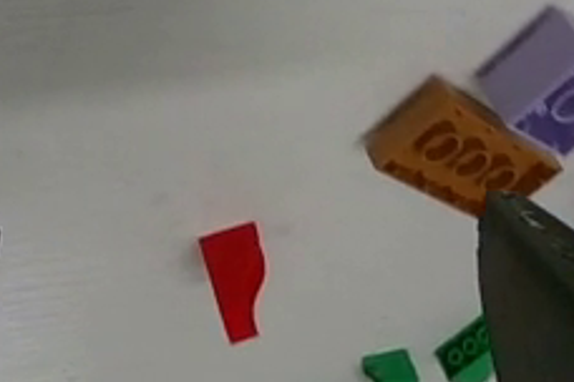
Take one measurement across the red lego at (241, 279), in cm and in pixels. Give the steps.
Real size ≈ 3.5 cm
Edges: (225, 230), (259, 335)
Size in the image = √((259 - 225)² + (335 - 230)²) = 110 px
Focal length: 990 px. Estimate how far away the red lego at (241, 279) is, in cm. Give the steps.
Depth = focal length · real size / size in the image = 990 · 3.5 / 110 = 31.5 cm
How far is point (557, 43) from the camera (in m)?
0.279
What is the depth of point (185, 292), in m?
0.336
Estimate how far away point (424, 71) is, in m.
0.292
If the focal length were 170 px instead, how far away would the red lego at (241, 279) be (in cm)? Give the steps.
Depth = focal length · real size / size in the image = 170 · 3.5 / 110 = 5.4 cm
